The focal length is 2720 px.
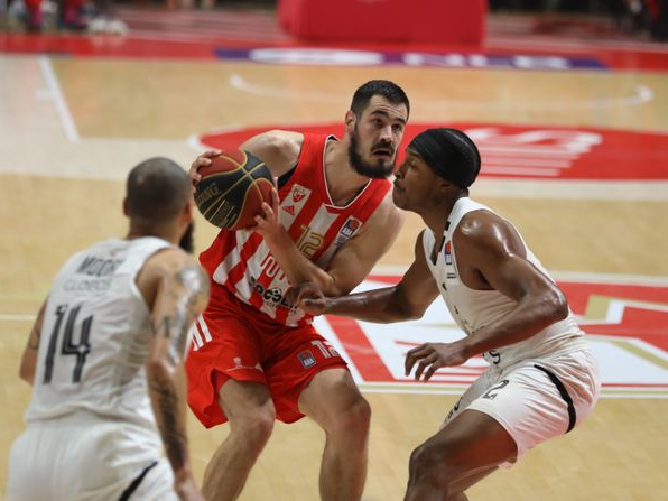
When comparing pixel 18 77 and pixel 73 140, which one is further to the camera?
pixel 18 77

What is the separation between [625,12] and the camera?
52341mm

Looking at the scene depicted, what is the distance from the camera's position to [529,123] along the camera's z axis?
103ft

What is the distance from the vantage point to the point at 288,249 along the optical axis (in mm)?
11617

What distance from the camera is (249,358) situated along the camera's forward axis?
39.3 ft

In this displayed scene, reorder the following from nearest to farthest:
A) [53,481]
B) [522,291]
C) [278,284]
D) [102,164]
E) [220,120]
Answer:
[53,481] → [522,291] → [278,284] → [102,164] → [220,120]

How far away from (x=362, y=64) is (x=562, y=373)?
2937cm

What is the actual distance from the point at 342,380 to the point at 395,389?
12.0ft

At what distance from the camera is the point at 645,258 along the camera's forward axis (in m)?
21.0

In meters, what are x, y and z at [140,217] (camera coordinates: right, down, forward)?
(-0.63, -0.11, 8.85)

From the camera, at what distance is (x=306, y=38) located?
44.8m

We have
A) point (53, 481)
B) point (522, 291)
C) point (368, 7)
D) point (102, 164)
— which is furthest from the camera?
point (368, 7)

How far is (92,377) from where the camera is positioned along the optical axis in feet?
27.9

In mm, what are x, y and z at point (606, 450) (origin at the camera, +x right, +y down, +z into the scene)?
(1385, 1013, 13812)

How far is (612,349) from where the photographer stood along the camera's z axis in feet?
55.2

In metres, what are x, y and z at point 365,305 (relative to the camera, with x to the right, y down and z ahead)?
(0.14, 0.24, 11.92)

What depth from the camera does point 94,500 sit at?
27.4ft

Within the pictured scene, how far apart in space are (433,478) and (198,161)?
2.01 metres

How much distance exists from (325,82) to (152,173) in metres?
27.7

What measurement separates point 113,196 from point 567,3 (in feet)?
117

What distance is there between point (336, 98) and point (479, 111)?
6.98 ft

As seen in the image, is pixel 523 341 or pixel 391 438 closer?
pixel 523 341

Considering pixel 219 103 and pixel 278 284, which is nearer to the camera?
pixel 278 284
